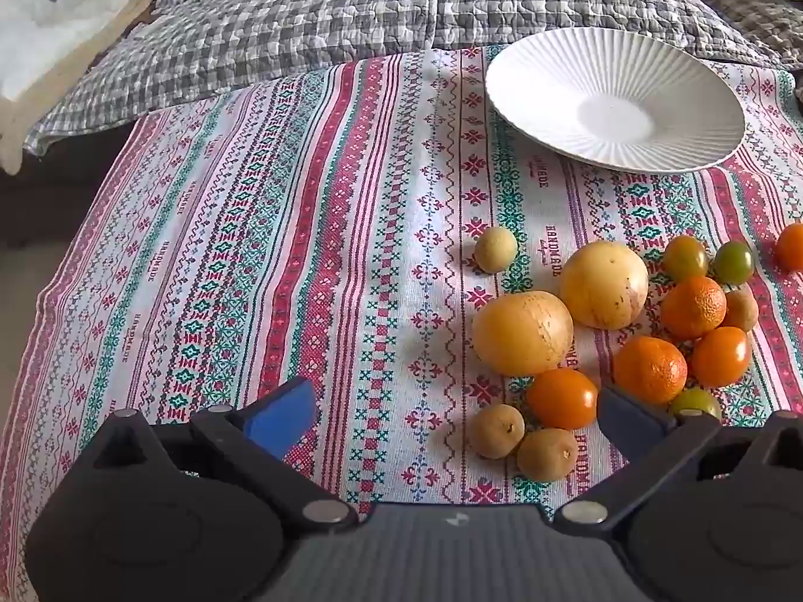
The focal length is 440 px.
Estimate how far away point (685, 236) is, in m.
0.245
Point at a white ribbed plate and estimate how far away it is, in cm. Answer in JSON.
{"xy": [611, 98], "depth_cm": 34.7}
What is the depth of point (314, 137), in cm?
35.1
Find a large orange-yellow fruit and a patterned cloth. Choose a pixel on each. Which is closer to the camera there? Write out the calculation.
Large orange-yellow fruit: pixel (523, 335), depth: about 19.8 cm
Patterned cloth: pixel (270, 232), depth: about 30.3 cm
Comparison: 19.8 < 30.3
Closer to the camera: large orange-yellow fruit
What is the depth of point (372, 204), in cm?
30.1
